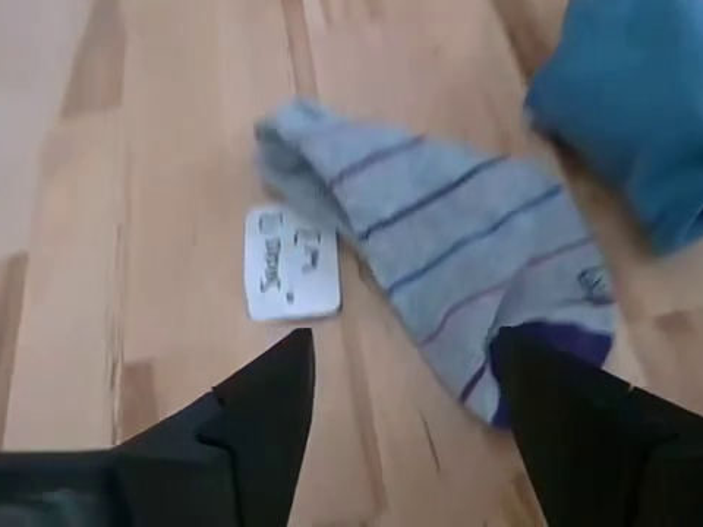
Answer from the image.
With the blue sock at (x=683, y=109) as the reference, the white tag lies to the left in the picture.
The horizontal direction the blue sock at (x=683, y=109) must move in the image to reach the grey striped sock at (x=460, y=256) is left.
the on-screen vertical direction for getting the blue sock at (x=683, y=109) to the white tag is down
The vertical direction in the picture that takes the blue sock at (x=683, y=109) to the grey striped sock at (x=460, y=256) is down.
